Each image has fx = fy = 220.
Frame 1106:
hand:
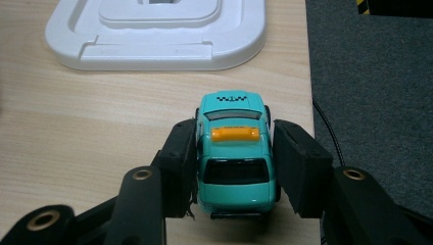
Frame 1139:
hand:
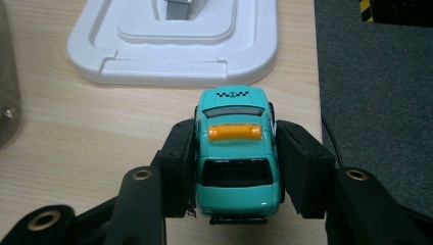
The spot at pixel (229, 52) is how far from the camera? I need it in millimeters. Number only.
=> 164
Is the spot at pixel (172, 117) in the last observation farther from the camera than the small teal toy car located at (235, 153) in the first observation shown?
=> Yep.
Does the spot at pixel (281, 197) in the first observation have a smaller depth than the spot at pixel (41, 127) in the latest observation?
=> Yep.
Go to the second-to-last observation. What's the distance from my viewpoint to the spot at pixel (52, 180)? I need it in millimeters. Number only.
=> 122
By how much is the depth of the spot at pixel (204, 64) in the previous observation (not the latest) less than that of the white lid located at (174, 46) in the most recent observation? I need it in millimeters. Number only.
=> 27
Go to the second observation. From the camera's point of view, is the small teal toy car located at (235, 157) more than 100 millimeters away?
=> Nope.
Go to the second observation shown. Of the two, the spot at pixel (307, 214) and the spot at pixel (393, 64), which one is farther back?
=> spot at pixel (393, 64)
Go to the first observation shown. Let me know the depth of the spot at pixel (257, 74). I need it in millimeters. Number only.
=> 151
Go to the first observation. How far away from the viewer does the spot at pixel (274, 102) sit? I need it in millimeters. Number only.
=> 140
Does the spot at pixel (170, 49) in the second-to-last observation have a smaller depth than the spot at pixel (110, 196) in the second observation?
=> Nope.
